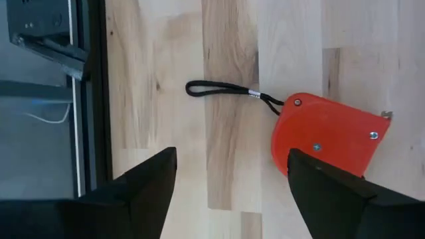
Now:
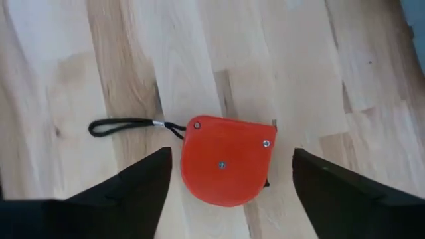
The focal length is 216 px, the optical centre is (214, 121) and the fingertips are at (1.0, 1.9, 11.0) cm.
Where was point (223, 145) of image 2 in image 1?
[324, 128]
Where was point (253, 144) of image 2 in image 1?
[357, 133]
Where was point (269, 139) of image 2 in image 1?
[378, 131]
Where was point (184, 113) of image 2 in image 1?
[281, 87]
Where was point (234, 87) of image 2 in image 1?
[343, 69]
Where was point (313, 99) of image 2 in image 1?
out of view
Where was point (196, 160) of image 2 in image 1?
[292, 137]
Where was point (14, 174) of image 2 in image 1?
[120, 118]
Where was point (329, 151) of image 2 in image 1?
out of view
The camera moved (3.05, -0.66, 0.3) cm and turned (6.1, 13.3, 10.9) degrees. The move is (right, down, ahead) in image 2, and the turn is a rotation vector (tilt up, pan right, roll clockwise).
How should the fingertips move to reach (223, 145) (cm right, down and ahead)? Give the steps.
Same point in image 1: (324, 128)
Lens distortion: small
Corrected for the turn = (324, 128) rotated by (-6.1, -13.3, -10.9) degrees = (269, 135)
Shift in x = 269 - 223 = 46 px
Pixels from centre = 269 - 214 = 55 px
Depth = (focal length × move right - pixels from centre × move ahead) / shift = (216 × 3.05 - 55 × 0.3) / 46 = (658.8 - 16.5) / 46 = 642.3 / 46 = 14.0 cm
Right of the camera = (x - centre x) × depth / focal length = (223 - 214) × 14.0 / 216 = 0.6 cm
Down from the camera = (y - centre y) × depth / focal length = (145 - 121) × 14.0 / 216 = 1.6 cm
From the fingertips = (right, down, depth) - fingertips = (0.6, 1.6, 14.0) - (1.0, 1.9, 11.0) = (-0.4, -0.3, 3.0) cm
Between the fingers? no
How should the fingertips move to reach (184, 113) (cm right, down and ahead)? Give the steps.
Same point in image 1: (281, 87)
Lens distortion: small
Corrected for the turn = (281, 87) rotated by (-6.1, -13.3, -10.9) degrees = (224, 104)
Shift in x = 224 - 184 = 40 px
Pixels from centre = 224 - 214 = 10 px
Depth = (focal length × move right - pixels from centre × move ahead) / shift = (216 × 3.05 - 10 × 0.3) / 40 = (658.8 - 3) / 40 = 655.8 / 40 = 16.4 cm
Right of the camera = (x - centre x) × depth / focal length = (184 - 214) × 16.4 / 216 = -2.3 cm
Down from the camera = (y - centre y) × depth / focal length = (113 - 121) × 16.4 / 216 = -0.6 cm
From the fingertips = (right, down, depth) - fingertips = (-2.3, -0.6, 16.4) - (1.0, 1.9, 11.0) = (-3.3, -2.5, 5.4) cm
Between the fingers? no
